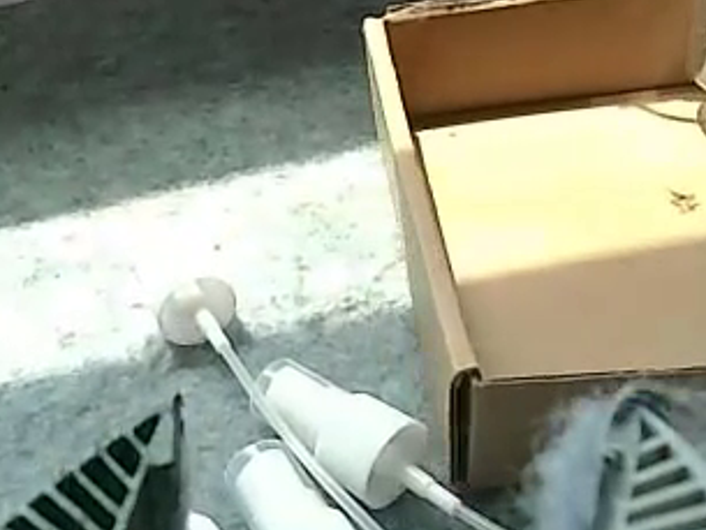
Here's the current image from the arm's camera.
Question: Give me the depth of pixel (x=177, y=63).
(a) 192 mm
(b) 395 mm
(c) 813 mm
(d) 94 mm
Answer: b

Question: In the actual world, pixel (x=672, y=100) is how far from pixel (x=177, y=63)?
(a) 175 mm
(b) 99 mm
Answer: a

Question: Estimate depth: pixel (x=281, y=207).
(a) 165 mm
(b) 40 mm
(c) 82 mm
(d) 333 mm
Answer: d

